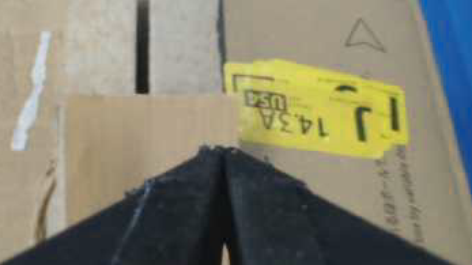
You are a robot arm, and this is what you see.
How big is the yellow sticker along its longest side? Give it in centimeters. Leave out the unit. 5.8
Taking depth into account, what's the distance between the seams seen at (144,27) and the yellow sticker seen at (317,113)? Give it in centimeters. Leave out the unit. 6.4
